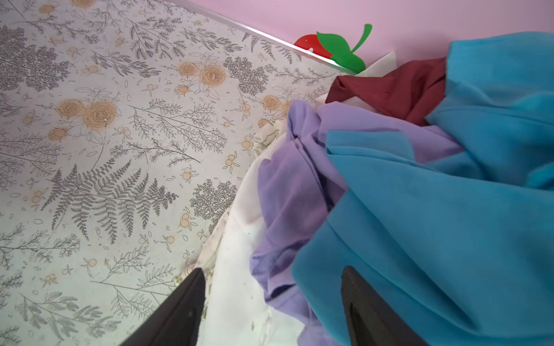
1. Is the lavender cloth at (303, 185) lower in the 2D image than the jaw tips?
No.
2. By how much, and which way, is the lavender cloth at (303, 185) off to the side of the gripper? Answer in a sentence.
Taken left-right from the claw, the lavender cloth is located 0.028 meters to the right.
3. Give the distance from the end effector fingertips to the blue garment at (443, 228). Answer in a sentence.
Distance from the claw tips to the blue garment at (443, 228) is estimated at 0.092 meters.
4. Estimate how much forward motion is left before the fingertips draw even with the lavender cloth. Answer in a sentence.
Moving straight along its axis, the tool tip reaches the level of the lavender cloth after 0.085 meters.
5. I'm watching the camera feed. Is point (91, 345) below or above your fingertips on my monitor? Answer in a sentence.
In the image, point (91, 345) is below the fingertips.
